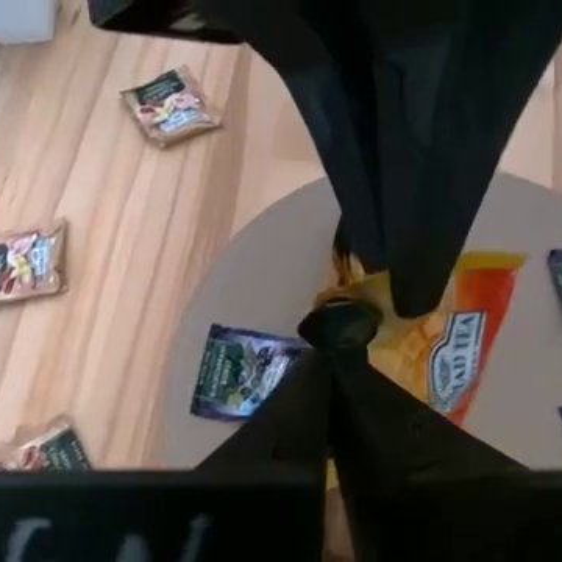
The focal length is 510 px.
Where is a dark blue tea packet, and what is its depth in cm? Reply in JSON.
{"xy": [250, 356], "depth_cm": 35.5}
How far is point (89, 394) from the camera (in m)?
0.355
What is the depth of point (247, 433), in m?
0.068
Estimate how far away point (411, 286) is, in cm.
10.5
